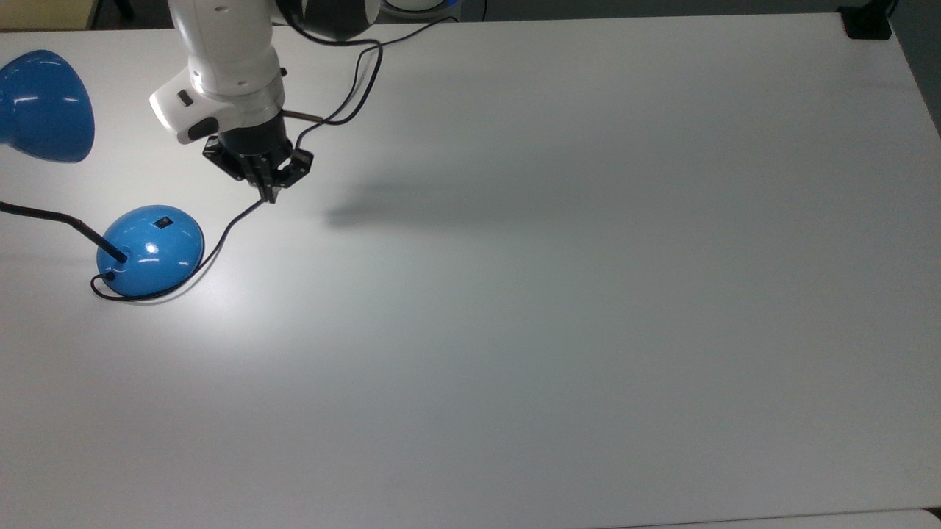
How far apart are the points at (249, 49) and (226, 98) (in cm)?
6.4
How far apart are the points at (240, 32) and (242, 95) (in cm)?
7.6
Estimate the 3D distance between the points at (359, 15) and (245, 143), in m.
0.190
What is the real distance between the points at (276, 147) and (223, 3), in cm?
20.7
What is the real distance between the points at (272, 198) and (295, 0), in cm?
29.1
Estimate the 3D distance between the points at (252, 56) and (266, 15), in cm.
4.0
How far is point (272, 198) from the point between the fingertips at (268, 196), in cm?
1.2
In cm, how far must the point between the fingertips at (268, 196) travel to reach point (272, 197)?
1.4
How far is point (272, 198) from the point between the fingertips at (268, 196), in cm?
1.4
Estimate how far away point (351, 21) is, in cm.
64.9
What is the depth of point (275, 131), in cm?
72.7
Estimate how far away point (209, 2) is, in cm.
55.5
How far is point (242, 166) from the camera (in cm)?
78.6
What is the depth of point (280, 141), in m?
0.746
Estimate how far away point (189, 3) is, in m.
0.557
